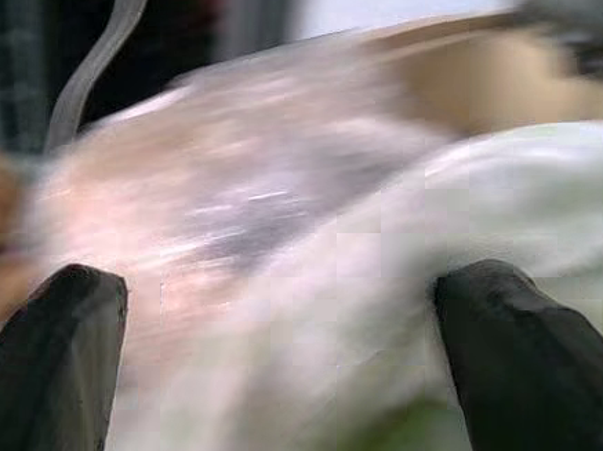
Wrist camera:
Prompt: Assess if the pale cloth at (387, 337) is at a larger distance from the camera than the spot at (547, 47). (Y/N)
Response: N.

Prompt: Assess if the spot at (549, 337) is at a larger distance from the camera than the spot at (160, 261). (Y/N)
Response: N.

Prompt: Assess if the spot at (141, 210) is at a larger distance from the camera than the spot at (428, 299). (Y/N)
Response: Y.

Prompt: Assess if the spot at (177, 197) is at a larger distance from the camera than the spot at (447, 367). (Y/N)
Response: Y.

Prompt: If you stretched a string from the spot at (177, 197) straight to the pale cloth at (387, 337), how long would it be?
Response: The straight-line distance between the spot at (177, 197) and the pale cloth at (387, 337) is 5.4 in.

